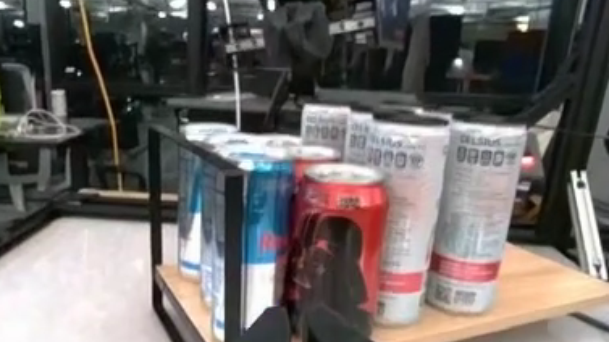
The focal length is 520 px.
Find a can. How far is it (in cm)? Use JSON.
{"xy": [487, 141], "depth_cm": 38.0}
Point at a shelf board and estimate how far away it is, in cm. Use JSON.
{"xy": [548, 289], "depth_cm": 48.2}
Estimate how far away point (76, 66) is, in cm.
340.2
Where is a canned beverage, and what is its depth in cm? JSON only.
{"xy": [343, 200], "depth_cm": 32.7}
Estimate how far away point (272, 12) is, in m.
0.580
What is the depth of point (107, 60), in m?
3.443
